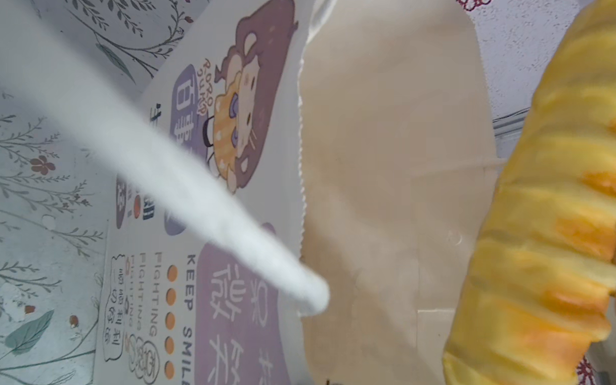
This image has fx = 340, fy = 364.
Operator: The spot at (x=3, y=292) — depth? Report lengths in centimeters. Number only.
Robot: 25.9
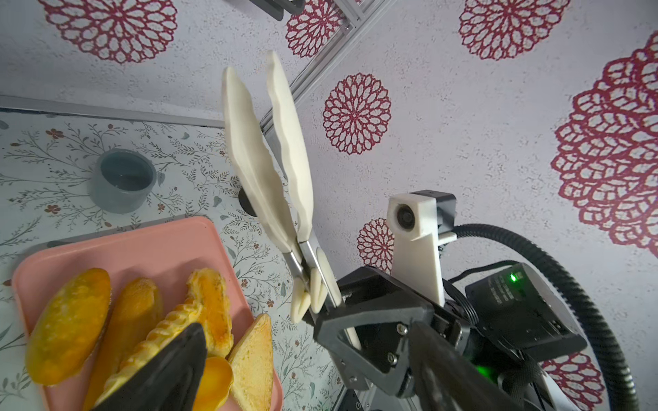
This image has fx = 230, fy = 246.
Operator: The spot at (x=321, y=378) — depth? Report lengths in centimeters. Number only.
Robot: 53.2
